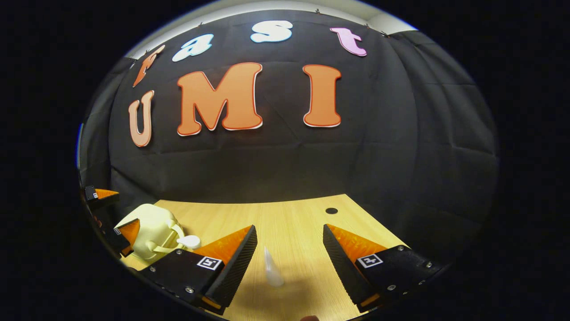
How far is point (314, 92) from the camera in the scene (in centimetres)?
47.1

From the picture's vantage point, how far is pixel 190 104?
408 millimetres

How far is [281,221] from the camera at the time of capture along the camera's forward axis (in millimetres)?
494

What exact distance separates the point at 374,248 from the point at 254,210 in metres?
0.556

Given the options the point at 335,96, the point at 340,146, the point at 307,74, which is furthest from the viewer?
the point at 340,146

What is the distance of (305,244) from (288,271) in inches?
4.64

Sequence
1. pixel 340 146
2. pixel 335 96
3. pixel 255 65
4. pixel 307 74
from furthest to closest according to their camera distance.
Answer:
1. pixel 340 146
2. pixel 335 96
3. pixel 307 74
4. pixel 255 65

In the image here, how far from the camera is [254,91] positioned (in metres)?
0.437

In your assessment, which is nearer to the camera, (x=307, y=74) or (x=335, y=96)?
(x=307, y=74)

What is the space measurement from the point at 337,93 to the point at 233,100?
40.7 centimetres

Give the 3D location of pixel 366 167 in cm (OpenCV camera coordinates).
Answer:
(40.3, 1.9, 63.4)

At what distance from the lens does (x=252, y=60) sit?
39.0cm

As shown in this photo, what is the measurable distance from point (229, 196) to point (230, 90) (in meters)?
0.501

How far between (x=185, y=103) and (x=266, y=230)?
0.620m

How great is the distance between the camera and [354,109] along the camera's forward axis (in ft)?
1.710

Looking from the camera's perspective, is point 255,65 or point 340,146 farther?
point 340,146

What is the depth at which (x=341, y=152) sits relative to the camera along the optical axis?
1.906 ft

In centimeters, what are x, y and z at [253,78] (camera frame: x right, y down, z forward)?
(-11.7, -35.1, 41.7)

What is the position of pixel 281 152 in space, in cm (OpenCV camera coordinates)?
(-1.7, -5.1, 54.4)

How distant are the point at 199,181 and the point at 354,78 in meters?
0.861

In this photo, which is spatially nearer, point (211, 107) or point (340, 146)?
point (211, 107)

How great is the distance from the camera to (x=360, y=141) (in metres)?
0.577

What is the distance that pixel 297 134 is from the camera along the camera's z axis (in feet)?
1.720
